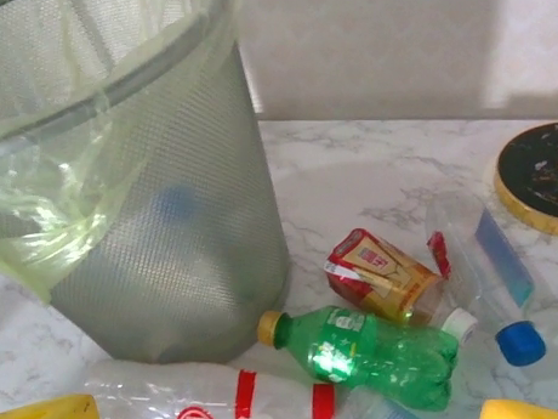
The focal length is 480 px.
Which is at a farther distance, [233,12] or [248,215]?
[248,215]

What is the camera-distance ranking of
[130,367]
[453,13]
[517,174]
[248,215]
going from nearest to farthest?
[248,215] → [130,367] → [517,174] → [453,13]

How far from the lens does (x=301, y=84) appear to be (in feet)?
2.168

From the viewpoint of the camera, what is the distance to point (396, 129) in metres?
0.614

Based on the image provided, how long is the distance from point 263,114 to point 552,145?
1.267 ft

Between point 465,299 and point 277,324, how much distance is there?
6.13 inches

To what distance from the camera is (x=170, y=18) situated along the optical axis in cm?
43.0

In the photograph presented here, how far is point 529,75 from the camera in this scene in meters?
0.561

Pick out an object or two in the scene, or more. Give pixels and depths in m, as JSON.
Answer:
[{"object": "bin", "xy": [79, 101], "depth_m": 0.229}]

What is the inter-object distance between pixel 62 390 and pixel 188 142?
32.1 cm

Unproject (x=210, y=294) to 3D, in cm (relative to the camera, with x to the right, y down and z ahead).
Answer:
(-5.2, 6.5, 36.0)

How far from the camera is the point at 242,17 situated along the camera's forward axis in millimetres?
615

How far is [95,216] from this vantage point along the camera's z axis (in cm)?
26.5

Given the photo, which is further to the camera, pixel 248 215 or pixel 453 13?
pixel 453 13

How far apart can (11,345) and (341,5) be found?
53.0 centimetres

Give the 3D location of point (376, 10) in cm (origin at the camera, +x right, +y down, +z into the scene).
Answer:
(11.2, -22.8, 55.9)

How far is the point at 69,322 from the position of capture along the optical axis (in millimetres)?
512

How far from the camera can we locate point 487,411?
8.8 centimetres
